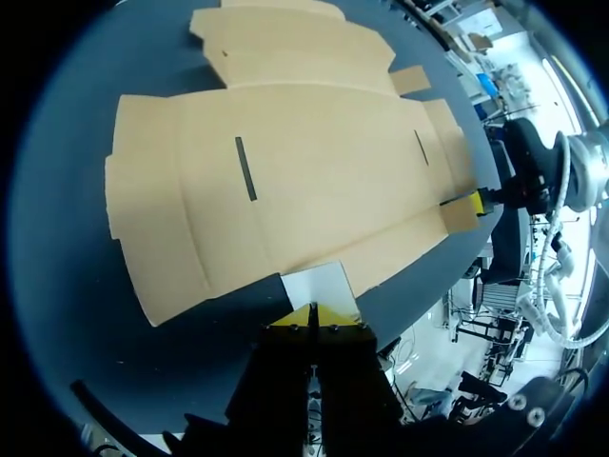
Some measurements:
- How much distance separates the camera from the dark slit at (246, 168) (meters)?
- Approximately 0.115 meters.
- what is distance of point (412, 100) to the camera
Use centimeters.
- Approximately 19.8 centimeters.
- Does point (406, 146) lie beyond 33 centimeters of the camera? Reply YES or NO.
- NO.
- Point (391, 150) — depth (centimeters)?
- Approximately 16.8 centimeters.
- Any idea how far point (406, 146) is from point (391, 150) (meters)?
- Approximately 0.030 meters.
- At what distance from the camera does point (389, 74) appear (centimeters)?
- Approximately 18.2 centimeters.
